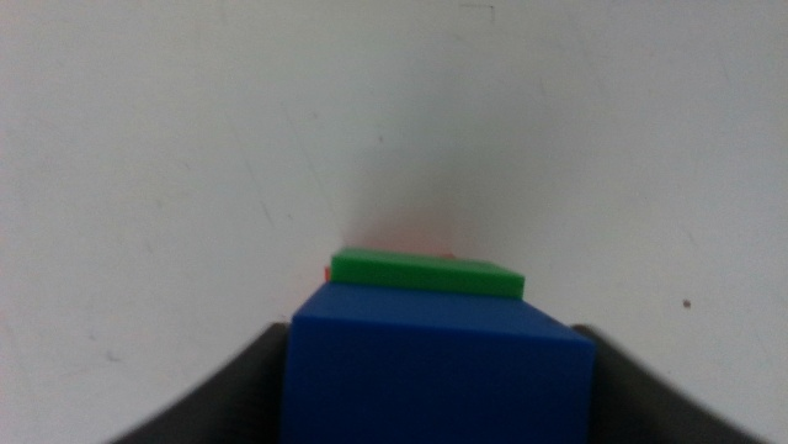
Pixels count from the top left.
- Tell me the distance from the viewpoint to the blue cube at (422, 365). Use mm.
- 122 mm
